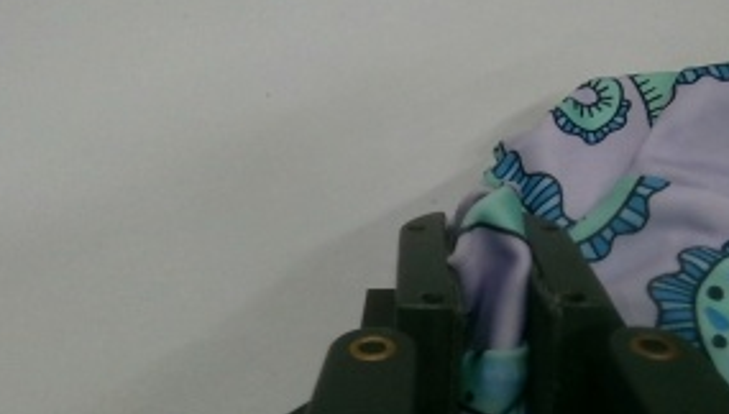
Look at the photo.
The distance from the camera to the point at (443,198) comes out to 12.9cm.
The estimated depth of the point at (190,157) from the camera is 13.4cm.
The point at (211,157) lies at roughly 13.4cm from the camera.
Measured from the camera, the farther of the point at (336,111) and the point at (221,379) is the point at (336,111).
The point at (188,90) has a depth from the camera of 14.7cm.
